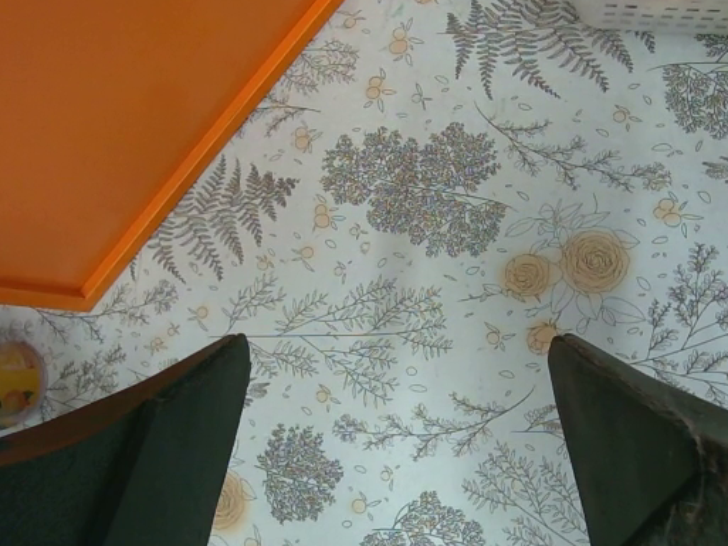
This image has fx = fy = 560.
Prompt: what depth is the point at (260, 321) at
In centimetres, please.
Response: 38.5

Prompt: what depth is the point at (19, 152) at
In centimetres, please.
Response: 30.8

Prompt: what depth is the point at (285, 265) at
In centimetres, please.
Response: 38.6

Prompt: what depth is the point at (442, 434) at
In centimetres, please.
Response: 33.9

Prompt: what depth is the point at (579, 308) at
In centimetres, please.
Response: 32.5

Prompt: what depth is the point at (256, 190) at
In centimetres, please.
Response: 40.1

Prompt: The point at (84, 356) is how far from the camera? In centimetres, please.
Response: 42.3

